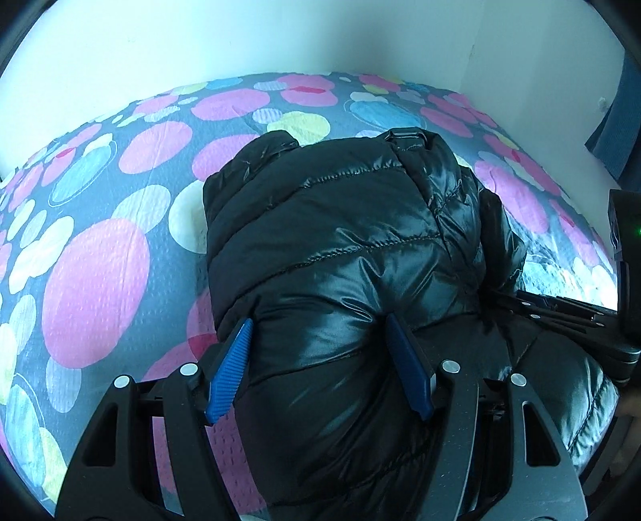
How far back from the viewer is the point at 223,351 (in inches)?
3.28

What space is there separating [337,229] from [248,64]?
0.668m

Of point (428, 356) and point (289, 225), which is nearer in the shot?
point (428, 356)

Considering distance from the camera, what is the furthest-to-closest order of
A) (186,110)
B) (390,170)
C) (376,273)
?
(186,110) > (390,170) > (376,273)

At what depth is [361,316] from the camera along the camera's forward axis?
108 mm

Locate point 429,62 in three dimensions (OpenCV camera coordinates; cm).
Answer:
(37.1, -67.5, 58.0)

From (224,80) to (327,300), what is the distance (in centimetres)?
65.1

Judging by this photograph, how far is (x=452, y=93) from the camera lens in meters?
0.658

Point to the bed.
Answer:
(96, 281)

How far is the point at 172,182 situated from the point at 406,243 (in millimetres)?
272

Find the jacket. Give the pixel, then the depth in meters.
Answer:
(353, 249), 0.114 meters

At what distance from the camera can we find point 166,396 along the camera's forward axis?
0.055m

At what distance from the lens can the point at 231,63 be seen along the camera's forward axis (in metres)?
0.470

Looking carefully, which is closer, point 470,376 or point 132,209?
point 470,376

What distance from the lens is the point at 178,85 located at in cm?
46.1

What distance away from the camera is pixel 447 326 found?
0.113 metres

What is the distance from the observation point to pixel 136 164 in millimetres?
266

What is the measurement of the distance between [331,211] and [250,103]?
0.398m

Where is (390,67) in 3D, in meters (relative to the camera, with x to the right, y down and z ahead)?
(0.218, -0.610, 0.586)
